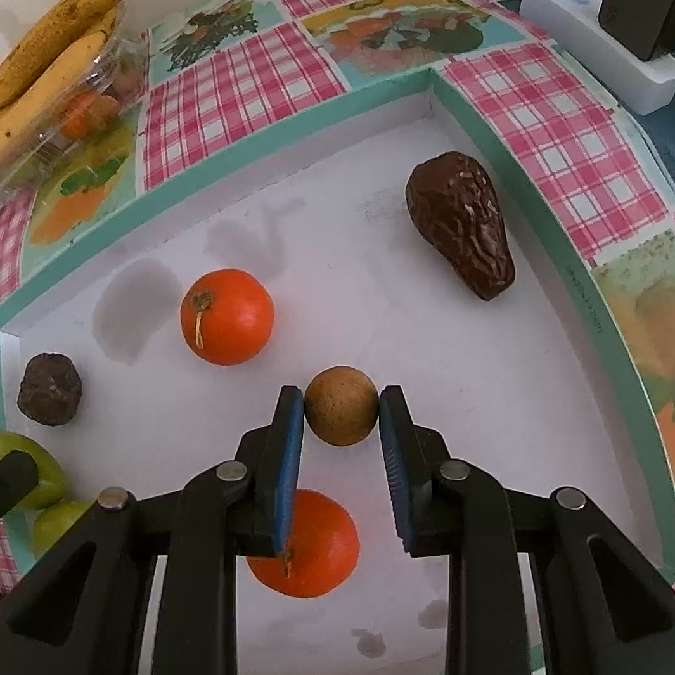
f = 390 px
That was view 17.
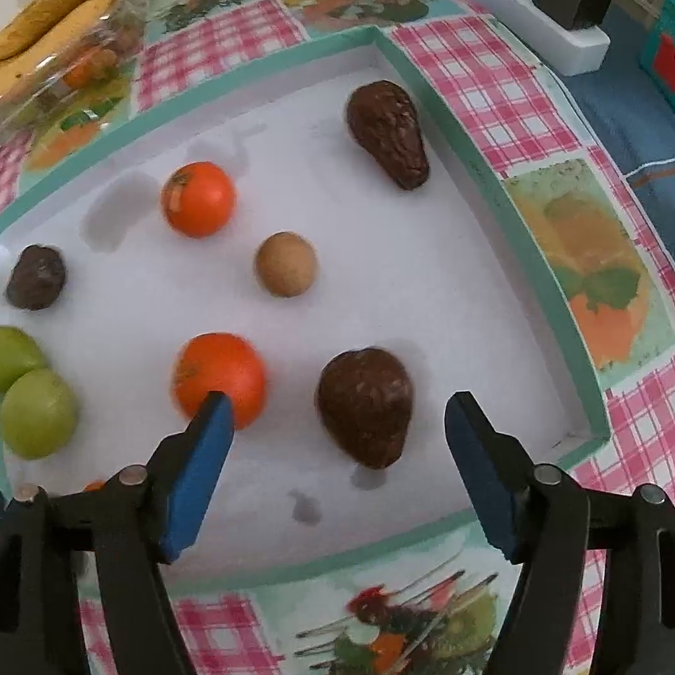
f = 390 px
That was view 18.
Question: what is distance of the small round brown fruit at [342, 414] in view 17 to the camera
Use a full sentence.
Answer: The distance between the camera and the small round brown fruit at [342, 414] in view 17 comes out to 11.9 cm.

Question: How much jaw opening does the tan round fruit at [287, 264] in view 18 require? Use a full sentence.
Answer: In reality, the tan round fruit at [287, 264] in view 18 is 2.7 cm wide.

